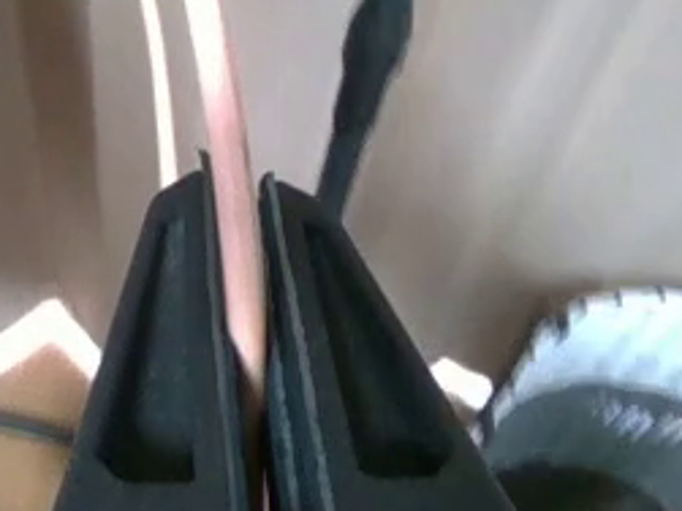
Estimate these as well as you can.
What's the distance to the spot at (599, 237) from the camera position?
A) 898 mm
B) 443 mm
Answer: A) 898 mm
How far does the spot at (42, 77) lie from the point of view of this shot?
A) 1163 mm
B) 715 mm
Answer: B) 715 mm
From the spot at (273, 55), how far is the spot at (99, 25)?
A) 34 mm
B) 16 mm
C) 142 mm
D) 69 mm
Answer: C) 142 mm
Could you work out the distance between the spot at (33, 259) and the spot at (42, 164)?
A) 86 mm
B) 173 mm
Answer: B) 173 mm
